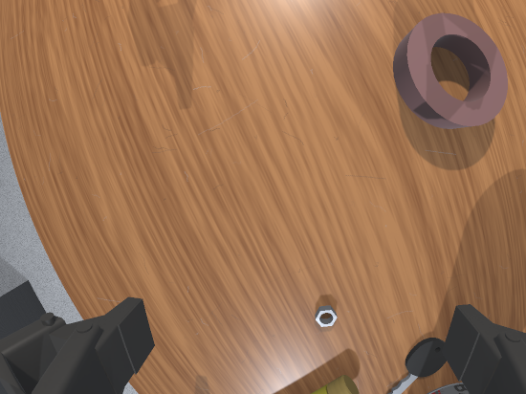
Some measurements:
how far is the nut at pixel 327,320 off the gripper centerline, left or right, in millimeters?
14 mm to the right or so.
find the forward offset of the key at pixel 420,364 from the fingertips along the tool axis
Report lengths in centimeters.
5.6 cm along the approach axis.
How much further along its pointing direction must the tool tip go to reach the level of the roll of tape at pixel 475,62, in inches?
About 2.3 in, forward only.
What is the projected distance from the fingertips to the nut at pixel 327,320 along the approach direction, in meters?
0.058 m forward.
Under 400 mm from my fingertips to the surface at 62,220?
yes
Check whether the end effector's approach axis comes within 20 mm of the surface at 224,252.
no
